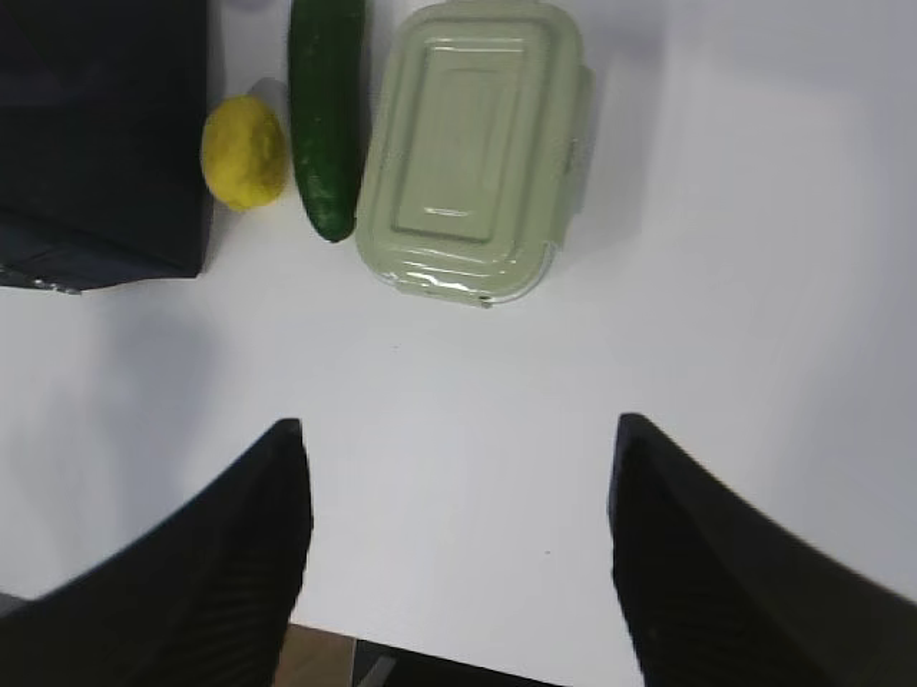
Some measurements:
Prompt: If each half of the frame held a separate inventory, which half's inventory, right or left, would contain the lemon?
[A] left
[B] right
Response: [A]

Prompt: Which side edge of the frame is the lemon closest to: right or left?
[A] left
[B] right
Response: [A]

